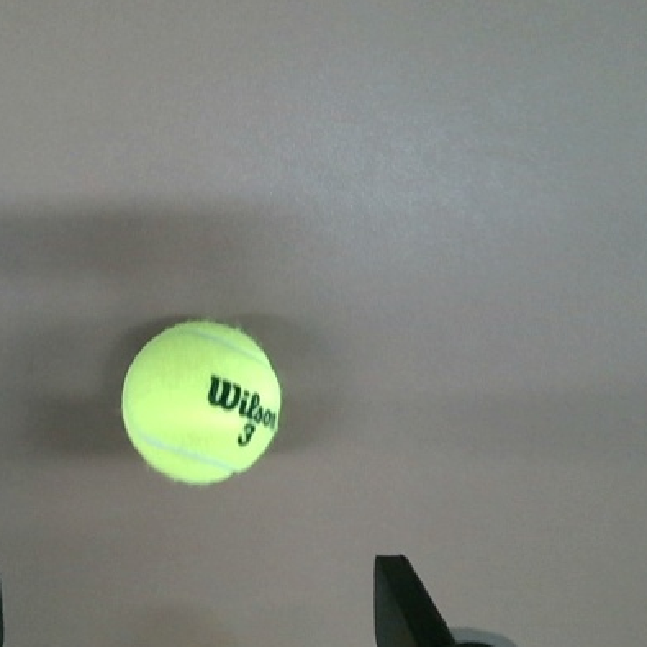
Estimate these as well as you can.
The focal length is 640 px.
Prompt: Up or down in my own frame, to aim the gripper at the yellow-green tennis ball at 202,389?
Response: up

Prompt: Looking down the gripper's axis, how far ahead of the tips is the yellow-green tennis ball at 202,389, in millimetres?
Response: 86 millimetres

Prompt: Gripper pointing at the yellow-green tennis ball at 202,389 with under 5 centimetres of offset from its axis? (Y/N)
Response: Y

